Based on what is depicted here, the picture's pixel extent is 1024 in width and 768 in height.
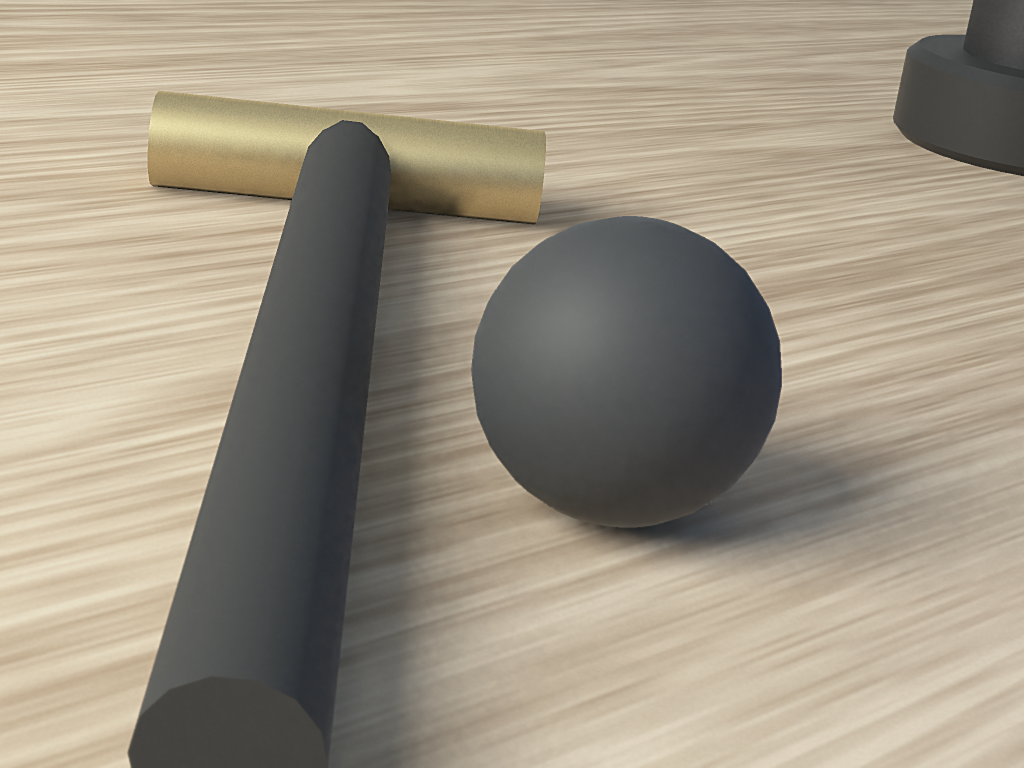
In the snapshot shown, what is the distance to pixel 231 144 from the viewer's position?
45.7 cm

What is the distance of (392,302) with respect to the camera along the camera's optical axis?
0.406 m

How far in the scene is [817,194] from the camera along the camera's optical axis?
1.801 feet

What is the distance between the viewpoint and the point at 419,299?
0.410 meters

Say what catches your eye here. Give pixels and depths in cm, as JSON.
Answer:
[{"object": "hammer", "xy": [297, 409], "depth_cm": 27.8}]

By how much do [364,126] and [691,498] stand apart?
208 millimetres

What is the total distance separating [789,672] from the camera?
0.268 m

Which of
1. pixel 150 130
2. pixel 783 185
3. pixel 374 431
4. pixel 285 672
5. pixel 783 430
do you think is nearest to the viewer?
pixel 285 672

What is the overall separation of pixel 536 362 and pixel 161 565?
2.81 inches

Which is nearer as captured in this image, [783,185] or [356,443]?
[356,443]

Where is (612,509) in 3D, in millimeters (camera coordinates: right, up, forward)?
(18, -22, 289)

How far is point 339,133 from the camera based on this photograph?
45.0cm

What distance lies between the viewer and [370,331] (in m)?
0.339

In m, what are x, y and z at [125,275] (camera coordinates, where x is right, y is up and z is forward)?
(-0.094, 0.026, 0.402)

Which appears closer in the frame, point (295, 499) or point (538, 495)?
point (295, 499)

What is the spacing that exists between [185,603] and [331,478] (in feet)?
0.144

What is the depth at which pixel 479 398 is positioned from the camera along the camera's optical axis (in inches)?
11.64

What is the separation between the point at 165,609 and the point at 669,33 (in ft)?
1.924
